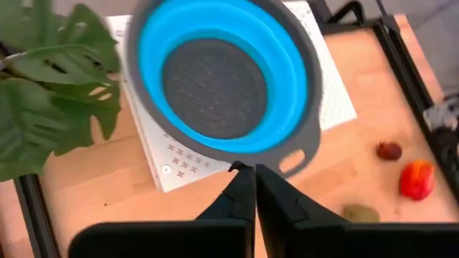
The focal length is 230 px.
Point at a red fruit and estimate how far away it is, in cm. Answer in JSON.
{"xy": [417, 178], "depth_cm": 53.4}
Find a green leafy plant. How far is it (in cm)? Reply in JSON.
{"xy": [59, 90], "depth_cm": 19.0}
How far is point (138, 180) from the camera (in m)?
0.369
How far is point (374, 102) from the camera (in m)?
0.603
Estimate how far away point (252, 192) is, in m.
0.076
